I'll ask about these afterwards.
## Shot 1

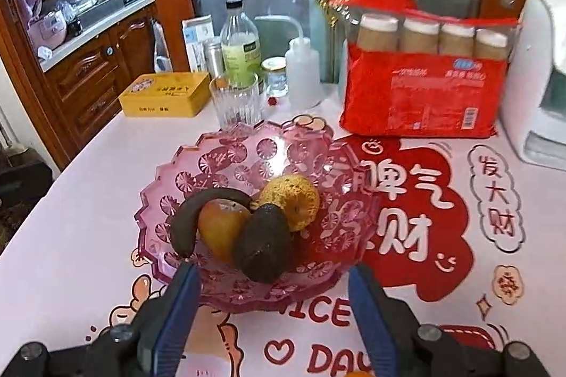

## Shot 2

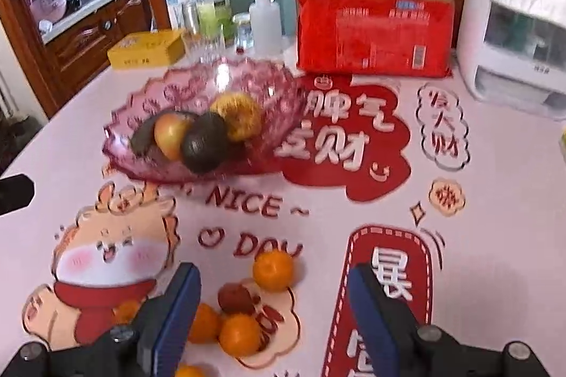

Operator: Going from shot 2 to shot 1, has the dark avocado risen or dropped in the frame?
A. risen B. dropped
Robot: B.
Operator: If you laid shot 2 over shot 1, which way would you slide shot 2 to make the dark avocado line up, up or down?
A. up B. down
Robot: B.
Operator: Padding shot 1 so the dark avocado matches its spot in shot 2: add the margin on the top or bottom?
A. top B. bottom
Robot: B.
